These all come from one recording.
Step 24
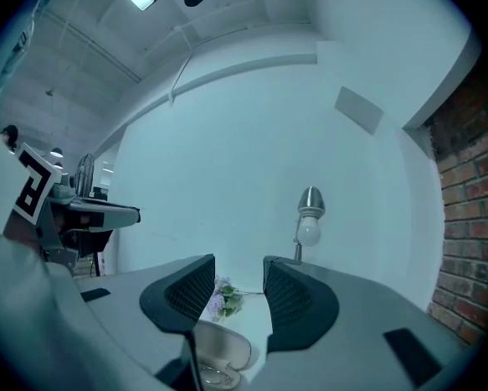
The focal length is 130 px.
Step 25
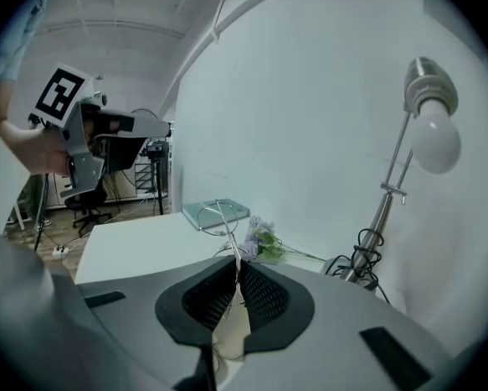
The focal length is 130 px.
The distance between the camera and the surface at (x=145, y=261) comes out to 0.238m.
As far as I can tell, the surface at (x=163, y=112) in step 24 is 0.927m from the camera.
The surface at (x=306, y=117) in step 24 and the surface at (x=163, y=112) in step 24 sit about 1.200m from each other.
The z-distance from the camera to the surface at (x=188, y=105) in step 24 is 0.818m.
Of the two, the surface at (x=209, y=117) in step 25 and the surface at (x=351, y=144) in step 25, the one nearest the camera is the surface at (x=351, y=144) in step 25.
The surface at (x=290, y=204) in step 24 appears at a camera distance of 0.492m.
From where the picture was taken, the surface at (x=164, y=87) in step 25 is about 1.898m away.
